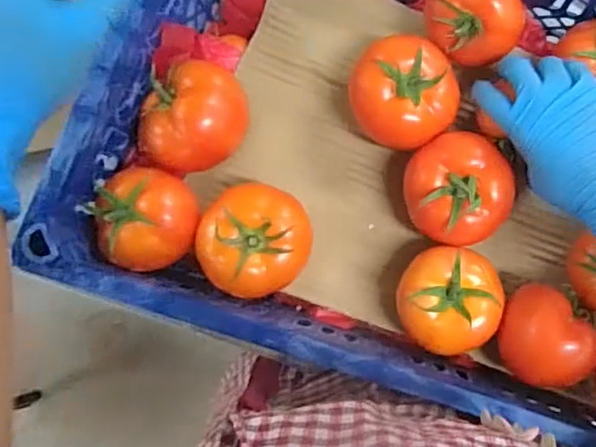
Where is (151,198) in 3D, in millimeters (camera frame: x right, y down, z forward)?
(-95, -19, 445)

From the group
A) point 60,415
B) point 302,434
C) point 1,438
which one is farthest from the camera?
point 60,415

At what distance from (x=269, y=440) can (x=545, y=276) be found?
11.31 inches

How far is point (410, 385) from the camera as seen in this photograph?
390 mm

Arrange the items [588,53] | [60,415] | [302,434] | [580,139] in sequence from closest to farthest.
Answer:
[302,434] < [580,139] < [588,53] < [60,415]

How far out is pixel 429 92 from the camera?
0.435 metres

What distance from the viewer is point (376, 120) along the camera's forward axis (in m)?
0.453

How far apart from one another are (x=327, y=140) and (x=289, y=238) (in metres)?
0.099

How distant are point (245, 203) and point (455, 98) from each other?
177 millimetres

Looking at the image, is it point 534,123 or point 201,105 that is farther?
point 201,105

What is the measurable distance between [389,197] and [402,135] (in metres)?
0.062

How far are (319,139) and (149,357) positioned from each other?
1.080 meters

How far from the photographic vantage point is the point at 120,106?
462 mm

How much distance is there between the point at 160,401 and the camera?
4.874 feet

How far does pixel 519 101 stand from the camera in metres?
0.396

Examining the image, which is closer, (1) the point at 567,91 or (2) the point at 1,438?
(2) the point at 1,438

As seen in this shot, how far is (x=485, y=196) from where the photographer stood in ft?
1.394

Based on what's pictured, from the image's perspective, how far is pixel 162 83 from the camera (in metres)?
0.463

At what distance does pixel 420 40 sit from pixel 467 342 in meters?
0.230

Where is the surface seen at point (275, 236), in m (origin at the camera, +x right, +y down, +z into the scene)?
(-0.012, 0.008, 0.436)

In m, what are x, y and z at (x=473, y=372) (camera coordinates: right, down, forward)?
(0.135, 0.114, 0.442)

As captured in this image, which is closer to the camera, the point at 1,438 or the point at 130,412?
the point at 1,438

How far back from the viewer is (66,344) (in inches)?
54.64
